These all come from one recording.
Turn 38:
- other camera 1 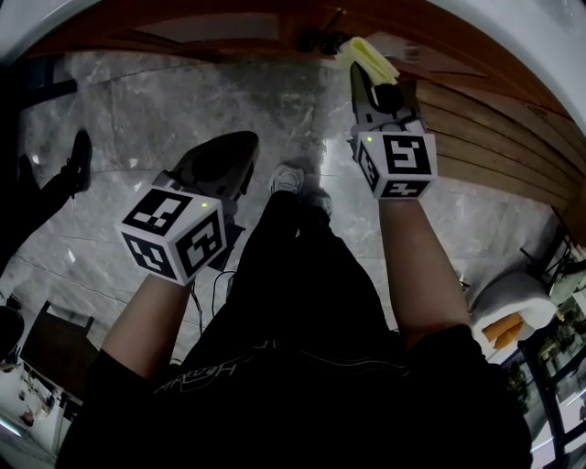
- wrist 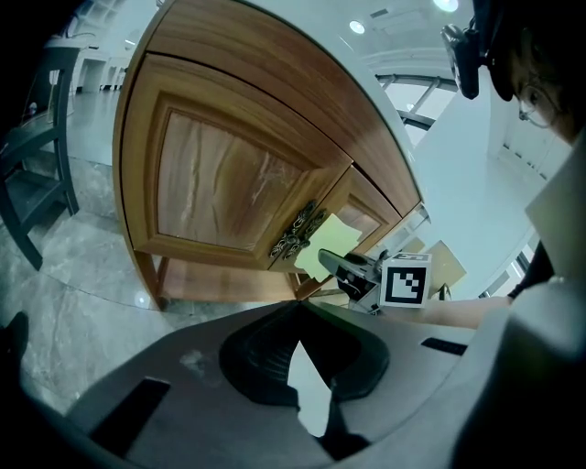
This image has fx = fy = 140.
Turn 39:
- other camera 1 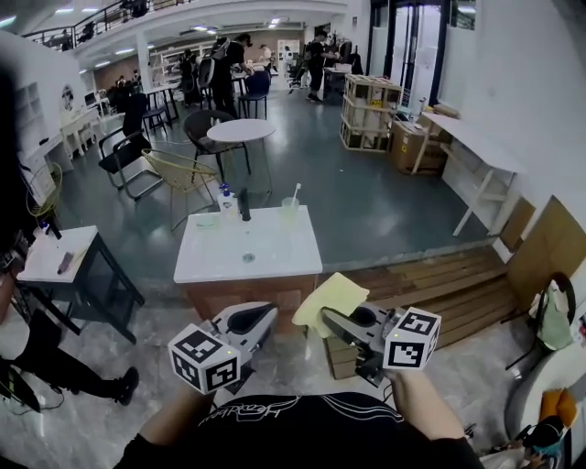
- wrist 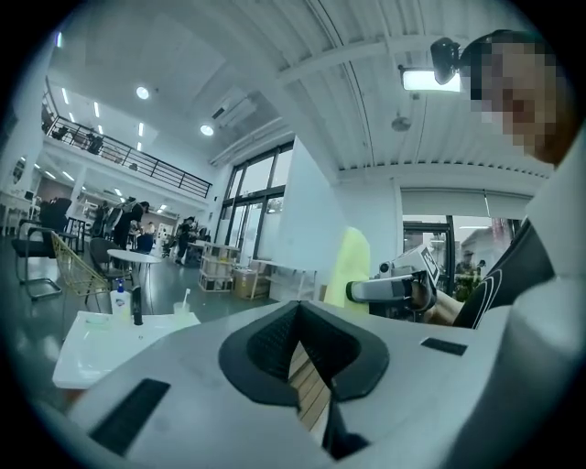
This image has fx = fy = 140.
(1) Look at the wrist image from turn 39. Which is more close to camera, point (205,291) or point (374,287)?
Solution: Point (374,287) is closest.
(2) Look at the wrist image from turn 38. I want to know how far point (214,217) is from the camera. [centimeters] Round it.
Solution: Maybe 19 cm.
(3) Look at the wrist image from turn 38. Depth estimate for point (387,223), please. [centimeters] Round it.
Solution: I'd say 33 cm.
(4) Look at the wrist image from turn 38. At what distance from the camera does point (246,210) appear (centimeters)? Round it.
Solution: I'd say 20 cm.
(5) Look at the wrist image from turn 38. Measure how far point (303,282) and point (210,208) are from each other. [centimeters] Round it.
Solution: That's roughly 54 cm.
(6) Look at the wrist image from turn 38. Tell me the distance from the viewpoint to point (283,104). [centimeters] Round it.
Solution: Roughly 11 cm.
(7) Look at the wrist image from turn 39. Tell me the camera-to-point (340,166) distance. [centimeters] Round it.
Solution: Close to 239 cm.
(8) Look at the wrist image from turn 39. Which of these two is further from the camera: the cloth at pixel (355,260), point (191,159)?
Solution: Point (191,159) lies farther out.
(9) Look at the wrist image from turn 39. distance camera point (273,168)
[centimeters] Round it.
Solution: About 418 cm from the camera.
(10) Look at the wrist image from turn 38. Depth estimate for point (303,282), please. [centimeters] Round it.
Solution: Somewhere near 62 cm.
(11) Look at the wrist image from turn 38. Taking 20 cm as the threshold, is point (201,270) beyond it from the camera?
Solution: yep
